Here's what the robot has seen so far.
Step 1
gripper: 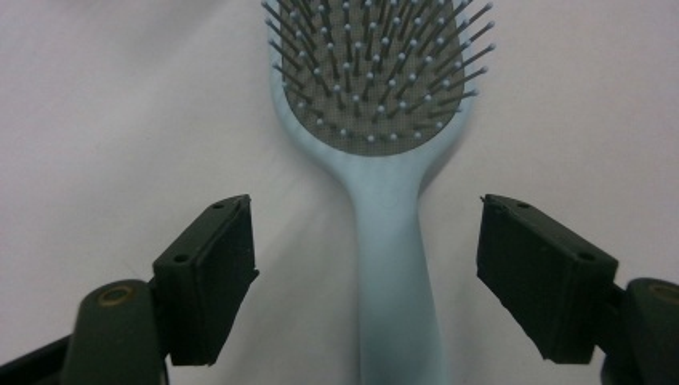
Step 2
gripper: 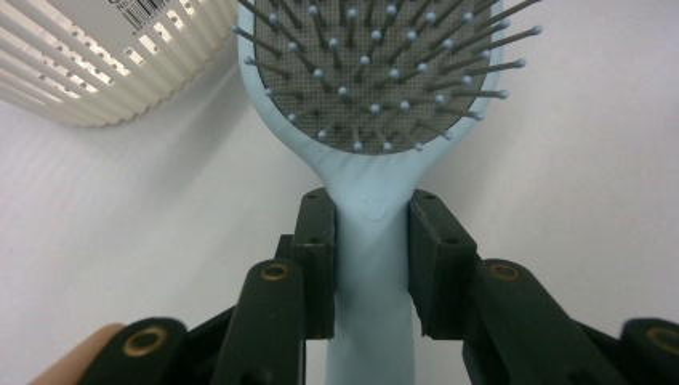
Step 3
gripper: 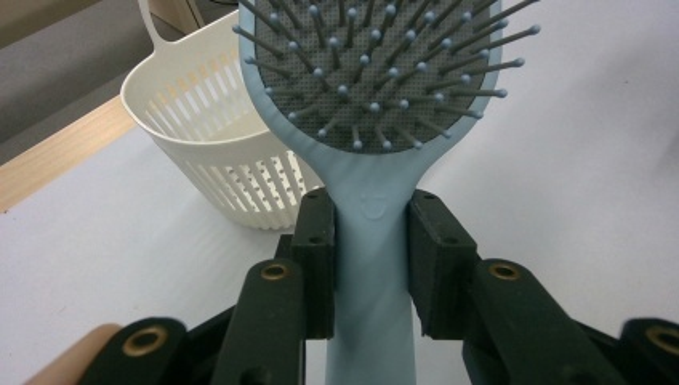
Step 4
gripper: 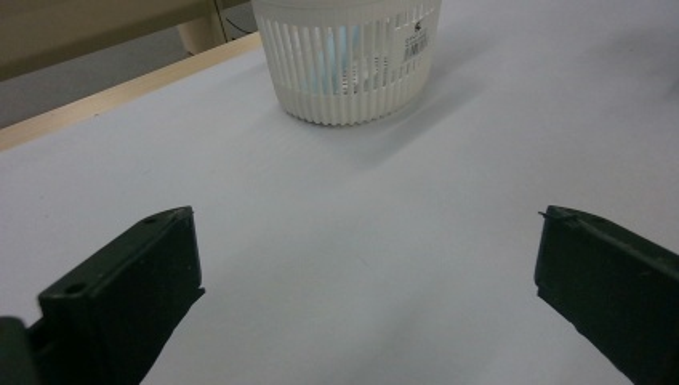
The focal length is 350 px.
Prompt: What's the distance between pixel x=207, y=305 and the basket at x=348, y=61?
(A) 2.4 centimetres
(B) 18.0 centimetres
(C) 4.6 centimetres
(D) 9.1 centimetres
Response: B

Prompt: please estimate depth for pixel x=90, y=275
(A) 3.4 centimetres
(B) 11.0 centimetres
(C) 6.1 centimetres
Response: C

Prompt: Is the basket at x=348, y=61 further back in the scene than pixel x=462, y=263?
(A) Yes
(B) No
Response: A

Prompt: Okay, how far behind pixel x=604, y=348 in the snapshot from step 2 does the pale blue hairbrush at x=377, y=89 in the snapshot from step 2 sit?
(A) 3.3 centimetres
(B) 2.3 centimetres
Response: B

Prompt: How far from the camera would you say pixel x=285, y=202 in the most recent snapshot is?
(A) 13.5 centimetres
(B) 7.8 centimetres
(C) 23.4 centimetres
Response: C

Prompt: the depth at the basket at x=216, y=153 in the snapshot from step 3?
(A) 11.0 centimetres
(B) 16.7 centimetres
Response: B

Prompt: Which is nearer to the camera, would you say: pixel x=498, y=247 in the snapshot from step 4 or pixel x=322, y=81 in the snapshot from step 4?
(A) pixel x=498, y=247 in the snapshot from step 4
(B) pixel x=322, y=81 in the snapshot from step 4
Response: A

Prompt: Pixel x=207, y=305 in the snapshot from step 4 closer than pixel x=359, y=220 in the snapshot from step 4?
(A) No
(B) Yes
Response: B

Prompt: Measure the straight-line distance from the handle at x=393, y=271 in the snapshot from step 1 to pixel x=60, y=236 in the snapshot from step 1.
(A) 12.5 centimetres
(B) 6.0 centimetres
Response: A

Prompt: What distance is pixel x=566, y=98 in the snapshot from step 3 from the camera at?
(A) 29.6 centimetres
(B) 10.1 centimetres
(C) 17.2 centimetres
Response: A

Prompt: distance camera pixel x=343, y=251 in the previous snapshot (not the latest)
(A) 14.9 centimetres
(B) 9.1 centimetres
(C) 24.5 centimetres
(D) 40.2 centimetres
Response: B

